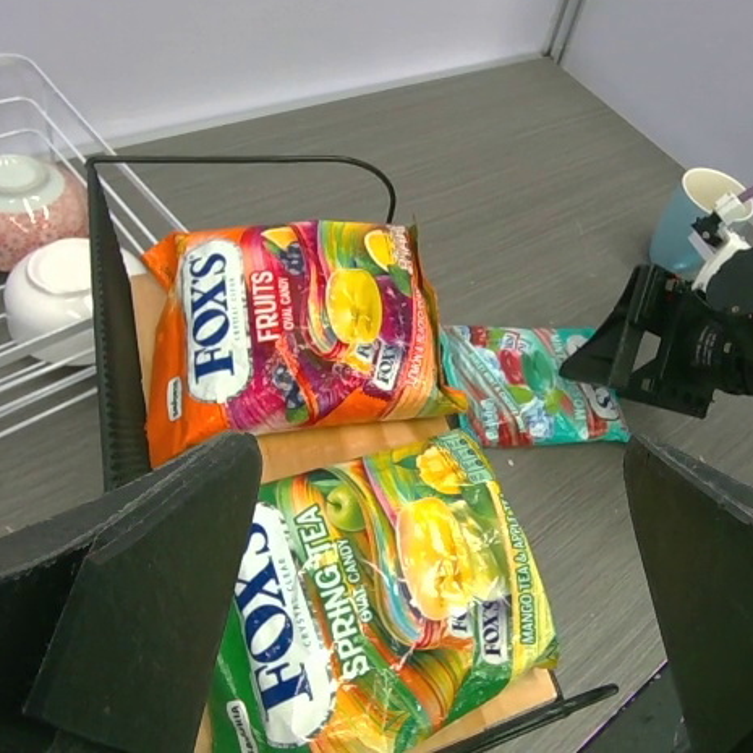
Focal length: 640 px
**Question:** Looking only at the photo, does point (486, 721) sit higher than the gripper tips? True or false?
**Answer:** False.

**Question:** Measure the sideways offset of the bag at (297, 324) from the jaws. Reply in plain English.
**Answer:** Close to 7.5 centimeters to the left.

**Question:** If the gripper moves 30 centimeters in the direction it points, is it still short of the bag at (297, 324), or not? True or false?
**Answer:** False

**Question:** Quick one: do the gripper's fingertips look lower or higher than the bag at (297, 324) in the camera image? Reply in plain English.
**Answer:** The gripper's fingertips are lower in the camera image.

